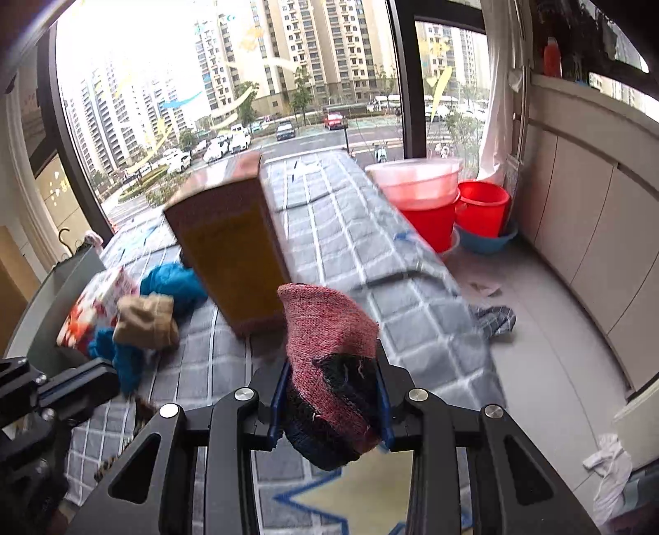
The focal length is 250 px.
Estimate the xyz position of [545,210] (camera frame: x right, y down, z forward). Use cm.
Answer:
(92.1, -26.1, 78.5)

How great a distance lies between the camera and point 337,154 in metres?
0.61

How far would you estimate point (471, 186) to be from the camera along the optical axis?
1.06 metres

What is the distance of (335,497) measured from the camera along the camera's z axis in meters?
0.12

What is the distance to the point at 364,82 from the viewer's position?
874 mm

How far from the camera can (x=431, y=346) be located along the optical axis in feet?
0.59

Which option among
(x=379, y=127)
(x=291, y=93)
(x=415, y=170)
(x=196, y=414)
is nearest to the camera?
(x=196, y=414)

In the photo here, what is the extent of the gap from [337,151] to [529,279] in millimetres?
943

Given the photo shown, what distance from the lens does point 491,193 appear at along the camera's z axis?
1.01 meters

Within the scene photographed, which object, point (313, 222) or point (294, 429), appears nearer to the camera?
point (294, 429)

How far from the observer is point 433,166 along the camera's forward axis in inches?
28.24

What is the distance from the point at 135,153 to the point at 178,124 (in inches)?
10.84

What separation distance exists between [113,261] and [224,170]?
0.53 meters

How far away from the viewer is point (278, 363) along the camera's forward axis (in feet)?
0.30

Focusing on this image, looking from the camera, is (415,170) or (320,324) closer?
(320,324)

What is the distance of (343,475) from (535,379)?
82.0cm

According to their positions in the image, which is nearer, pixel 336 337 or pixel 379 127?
pixel 336 337

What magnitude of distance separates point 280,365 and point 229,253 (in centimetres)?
11.7

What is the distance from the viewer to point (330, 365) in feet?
0.25

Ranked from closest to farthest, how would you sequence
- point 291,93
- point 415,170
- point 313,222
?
point 313,222
point 415,170
point 291,93

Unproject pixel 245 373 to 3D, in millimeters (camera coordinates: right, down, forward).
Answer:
(-75, 94, 205)

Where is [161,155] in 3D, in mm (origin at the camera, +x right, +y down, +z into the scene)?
(-768, -526, 904)

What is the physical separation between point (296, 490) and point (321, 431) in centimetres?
11.7
